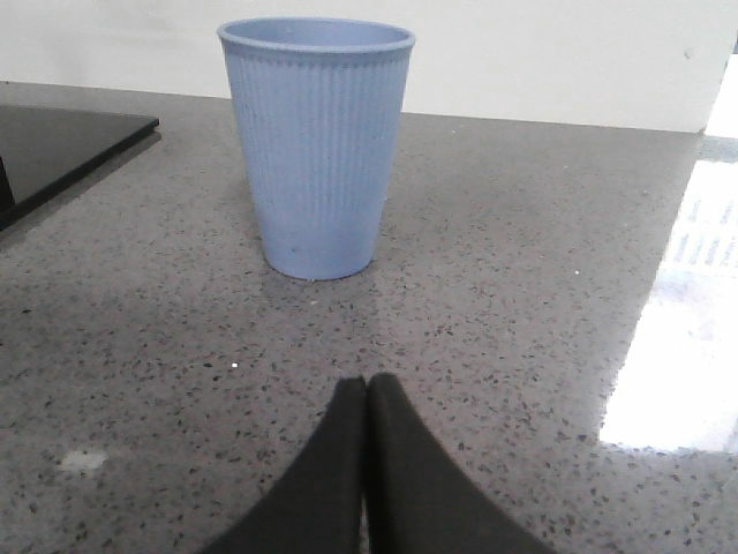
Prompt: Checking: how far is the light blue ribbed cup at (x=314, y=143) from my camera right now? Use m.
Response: 0.228 m.

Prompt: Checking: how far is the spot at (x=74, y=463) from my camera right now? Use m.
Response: 0.174 m.

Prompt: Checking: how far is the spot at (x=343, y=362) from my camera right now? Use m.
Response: 0.220 m.

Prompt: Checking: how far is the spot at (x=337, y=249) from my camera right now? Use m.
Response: 0.262 m.

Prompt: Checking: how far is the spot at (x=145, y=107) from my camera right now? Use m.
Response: 0.509 m.

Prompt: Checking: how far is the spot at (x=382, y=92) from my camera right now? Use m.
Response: 0.226 m.

